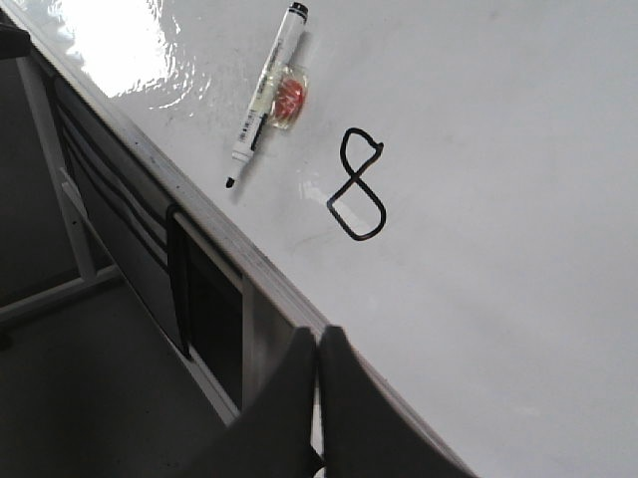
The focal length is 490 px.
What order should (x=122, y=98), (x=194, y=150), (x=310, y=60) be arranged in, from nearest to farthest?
(x=310, y=60), (x=194, y=150), (x=122, y=98)

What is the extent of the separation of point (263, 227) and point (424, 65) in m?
0.150

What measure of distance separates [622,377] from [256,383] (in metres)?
0.390

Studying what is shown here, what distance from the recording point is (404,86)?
30.7 centimetres

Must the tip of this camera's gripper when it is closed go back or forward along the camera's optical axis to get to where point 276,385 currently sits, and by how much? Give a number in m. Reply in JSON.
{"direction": "back", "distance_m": 0.033}

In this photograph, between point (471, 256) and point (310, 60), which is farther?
point (310, 60)

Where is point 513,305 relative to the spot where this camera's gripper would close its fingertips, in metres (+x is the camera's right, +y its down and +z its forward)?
(0.095, 0.007, 0.128)

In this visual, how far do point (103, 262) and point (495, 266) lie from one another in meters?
1.210

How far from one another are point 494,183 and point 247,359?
355mm

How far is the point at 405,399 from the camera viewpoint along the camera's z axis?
0.266 m

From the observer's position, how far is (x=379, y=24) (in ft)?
1.076

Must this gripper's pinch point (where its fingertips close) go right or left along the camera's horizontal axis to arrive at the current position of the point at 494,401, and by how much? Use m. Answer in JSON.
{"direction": "right", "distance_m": 0.084}

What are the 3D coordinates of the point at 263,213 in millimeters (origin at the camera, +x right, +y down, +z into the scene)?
(-42, -11, 346)

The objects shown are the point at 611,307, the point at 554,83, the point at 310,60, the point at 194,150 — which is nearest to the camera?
the point at 611,307

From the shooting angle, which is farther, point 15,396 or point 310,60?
point 15,396

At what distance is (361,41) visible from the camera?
0.333m

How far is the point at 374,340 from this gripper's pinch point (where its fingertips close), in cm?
17.0

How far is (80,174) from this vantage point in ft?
2.603

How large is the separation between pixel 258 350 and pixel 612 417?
33.9cm

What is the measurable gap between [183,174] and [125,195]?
0.278m

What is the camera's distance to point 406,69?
1.015 feet

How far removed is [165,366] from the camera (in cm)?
118.8

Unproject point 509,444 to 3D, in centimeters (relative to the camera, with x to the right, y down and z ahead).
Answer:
(8.9, 10.3, 23.4)

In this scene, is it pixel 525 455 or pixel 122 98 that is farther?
pixel 122 98

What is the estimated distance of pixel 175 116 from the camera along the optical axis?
423 mm

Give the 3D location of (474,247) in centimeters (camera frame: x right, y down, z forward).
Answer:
(8.1, 1.0, 26.2)

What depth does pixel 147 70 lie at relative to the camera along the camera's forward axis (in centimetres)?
46.1
